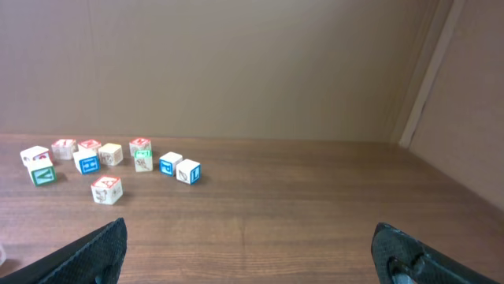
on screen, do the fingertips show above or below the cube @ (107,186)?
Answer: below
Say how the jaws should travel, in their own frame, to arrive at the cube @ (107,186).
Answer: left by 0.209 metres, down by 0.143 metres, forward by 0.237 metres
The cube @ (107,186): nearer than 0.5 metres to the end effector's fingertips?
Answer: yes
